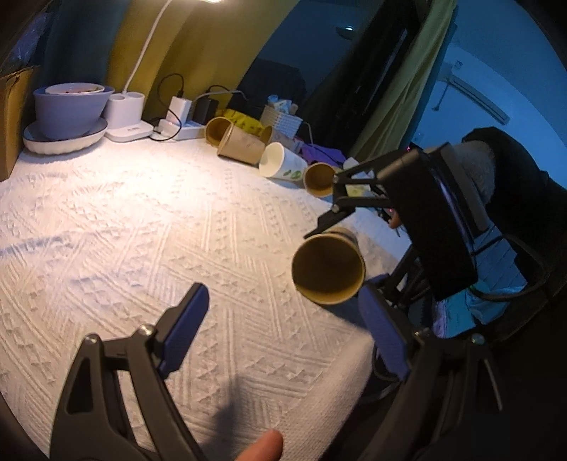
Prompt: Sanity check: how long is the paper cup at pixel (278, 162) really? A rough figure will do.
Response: 9 centimeters

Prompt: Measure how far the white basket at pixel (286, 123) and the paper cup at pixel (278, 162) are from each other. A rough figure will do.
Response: 28 centimeters

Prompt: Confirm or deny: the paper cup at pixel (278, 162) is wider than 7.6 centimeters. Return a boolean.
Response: false

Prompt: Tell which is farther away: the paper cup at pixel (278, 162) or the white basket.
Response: the white basket

